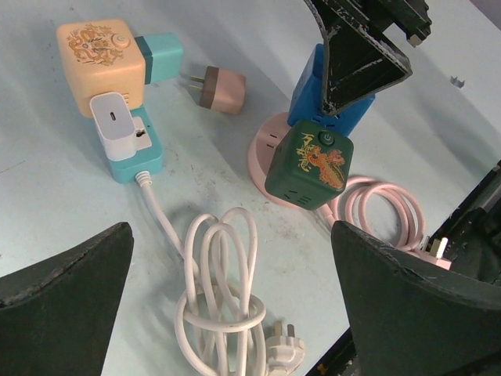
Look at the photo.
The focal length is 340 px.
Q: Scanning the photo bottom row first and moving up, which gets encountered later, the teal block at pixel 160,46 or the white plug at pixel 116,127?
A: the teal block
Q: Trimming a strip off just one side edge, which side, right or left, would you crop to cut out the blue cube socket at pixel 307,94 but keep the white plug?
A: right
Q: Could the gripper sweep through the whole right half of the photo and hit the white plug?
A: no
Q: If a text caption were centered exactly between the teal block at pixel 160,46 and the blue cube socket, on which side of the caption would the teal block at pixel 160,46 be: left or right?
A: left
